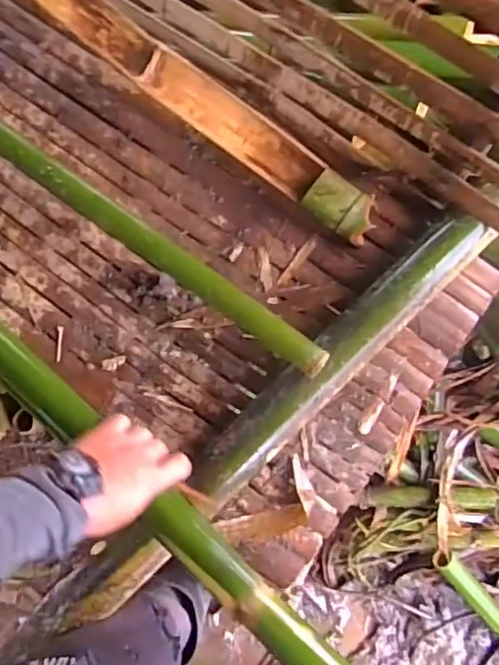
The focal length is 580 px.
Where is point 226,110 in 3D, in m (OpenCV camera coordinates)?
(-0.029, -0.277, 0.719)

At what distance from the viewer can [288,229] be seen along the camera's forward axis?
0.736m

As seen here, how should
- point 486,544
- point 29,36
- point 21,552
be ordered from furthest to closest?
point 486,544, point 29,36, point 21,552

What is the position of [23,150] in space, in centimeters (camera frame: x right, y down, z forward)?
(-26.6, -21.5, 67.7)

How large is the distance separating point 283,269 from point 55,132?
34.7 centimetres

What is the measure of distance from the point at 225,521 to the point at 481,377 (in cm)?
61.1

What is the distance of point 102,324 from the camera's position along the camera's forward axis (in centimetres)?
72.6

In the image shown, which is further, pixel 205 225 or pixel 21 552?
pixel 205 225

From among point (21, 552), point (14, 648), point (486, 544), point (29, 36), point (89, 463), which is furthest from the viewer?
point (486, 544)

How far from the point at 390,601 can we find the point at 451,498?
0.304 meters

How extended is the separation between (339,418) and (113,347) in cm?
29.3

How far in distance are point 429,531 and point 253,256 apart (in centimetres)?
67.9

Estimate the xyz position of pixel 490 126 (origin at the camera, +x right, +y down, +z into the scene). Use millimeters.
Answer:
(233, -199, 560)

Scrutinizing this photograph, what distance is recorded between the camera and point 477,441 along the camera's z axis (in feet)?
3.912

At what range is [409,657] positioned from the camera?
1212 mm

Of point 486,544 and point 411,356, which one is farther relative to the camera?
point 486,544

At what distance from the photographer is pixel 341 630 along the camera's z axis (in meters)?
1.220

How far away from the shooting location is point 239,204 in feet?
2.420

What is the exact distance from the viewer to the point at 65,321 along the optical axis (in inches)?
28.56

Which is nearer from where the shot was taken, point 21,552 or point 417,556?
point 21,552

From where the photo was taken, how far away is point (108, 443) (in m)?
0.549

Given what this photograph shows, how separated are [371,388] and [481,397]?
0.444 metres

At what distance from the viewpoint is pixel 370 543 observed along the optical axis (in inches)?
45.32
